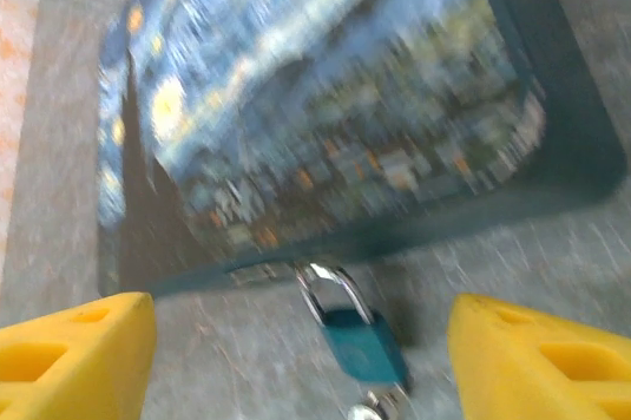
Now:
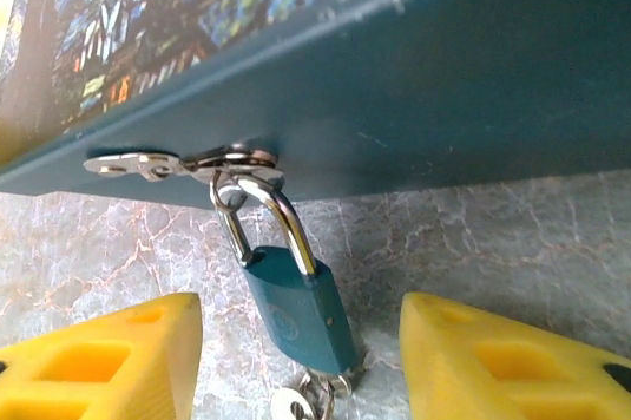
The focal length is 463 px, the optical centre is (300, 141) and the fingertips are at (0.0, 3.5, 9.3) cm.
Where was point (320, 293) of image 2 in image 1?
[379, 332]
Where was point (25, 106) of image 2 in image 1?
[157, 246]
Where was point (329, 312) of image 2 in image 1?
[387, 342]
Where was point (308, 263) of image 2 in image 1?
[369, 314]
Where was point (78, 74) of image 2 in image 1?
[222, 228]
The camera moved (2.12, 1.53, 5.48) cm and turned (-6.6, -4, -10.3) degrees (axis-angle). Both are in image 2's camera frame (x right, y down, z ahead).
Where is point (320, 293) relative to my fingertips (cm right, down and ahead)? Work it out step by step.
Same point in image 1: (379, 332)
Lens distortion: small
Without the rotation = (379, 332) rotated by (6.6, 4, 10.3) degrees = (379, 288)
Disparity in x = 379 − 320 = 59 px
Pixels from centre = 379 − 300 = 79 px
Depth = (focal length × move right − pixels from centre × move ahead) ÷ disparity = (463 × 2.12 − 79 × 5.48) ÷ 59 = (981.56 − 432.92) ÷ 59 = 548.64 ÷ 59 = 9.3 cm
Right of the camera = (x − centre x) × depth ÷ focal length = (320 − 300) × 9.3 ÷ 463 = 0.4 cm
Down from the camera = (y − centre y) × depth ÷ focal length = (293 − 141) × 9.3 ÷ 463 = 3.1 cm
From the fingertips = (right, down, depth) − fingertips = (0.4, 3.1, 9.3) − (0.0, 3.5, 9.3) = (0.4, -0.4, 0.0) cm
Between the fingers? yes
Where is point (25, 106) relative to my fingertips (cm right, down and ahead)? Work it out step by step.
Same point in image 1: (157, 246)
Lens distortion: small
Without the rotation = (157, 246) rotated by (6.6, 4, 10.3) degrees = (182, 167)
Disparity in x = 182 − 25 = 157 px
Pixels from centre = 182 − 300 = -118 px
Depth = (focal length × move right − pixels from centre × move ahead) ÷ disparity = (463 × 2.12 − (-118) × 5.48) ÷ 157 = (981.56 − (-646.64)) ÷ 157 = 1628.2 ÷ 157 = 10.4 cm
Right of the camera = (x − centre x) × depth ÷ focal length = (25 − 300) × 10.4 ÷ 463 = -6.2 cm
Down from the camera = (y − centre y) × depth ÷ focal length = (106 − 141) × 10.4 ÷ 463 = -0.8 cm
From the fingertips = (right, down, depth) − fingertips = (-6.2, -0.8, 10.4) − (0.0, 3.5, 9.3) = (-6.2, -4.3, 1.1) cm
Between the fingers? no
